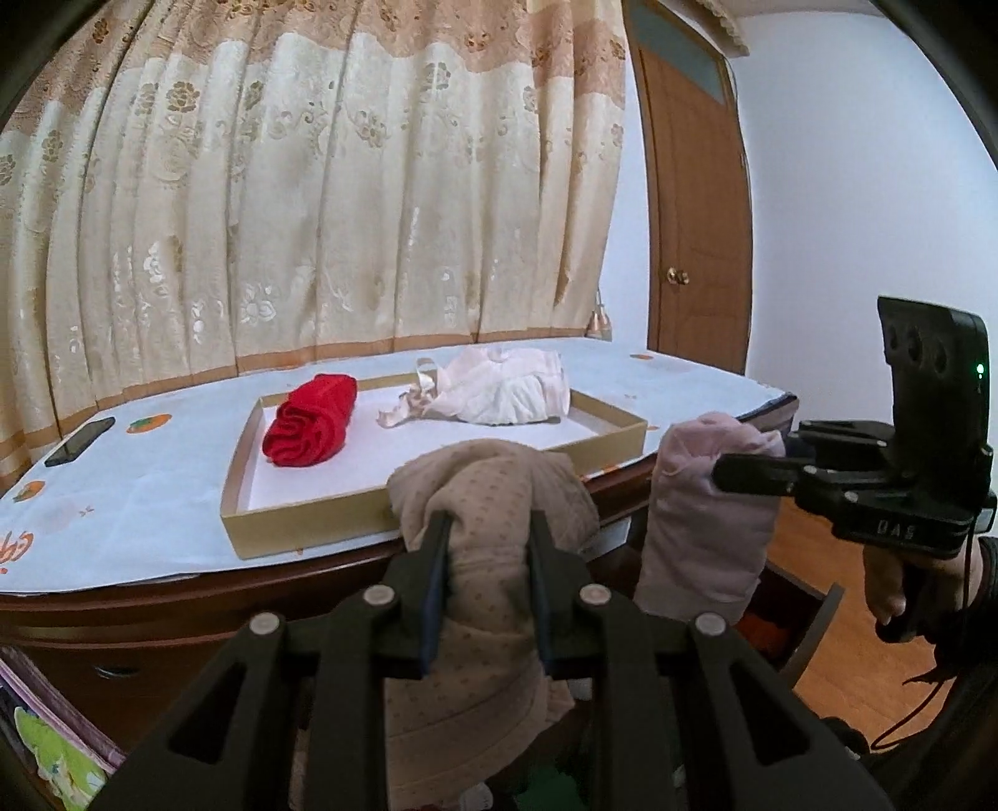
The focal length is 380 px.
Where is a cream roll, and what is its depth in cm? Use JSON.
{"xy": [499, 390], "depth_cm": 34.6}
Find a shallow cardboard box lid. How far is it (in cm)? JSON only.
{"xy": [300, 518], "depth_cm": 18.0}
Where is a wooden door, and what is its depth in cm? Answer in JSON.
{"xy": [699, 206], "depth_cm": 111.6}
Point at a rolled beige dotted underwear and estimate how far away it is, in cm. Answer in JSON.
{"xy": [493, 487], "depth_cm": 11.2}
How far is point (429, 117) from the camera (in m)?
0.56
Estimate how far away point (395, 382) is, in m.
0.45
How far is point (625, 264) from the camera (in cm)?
101.5
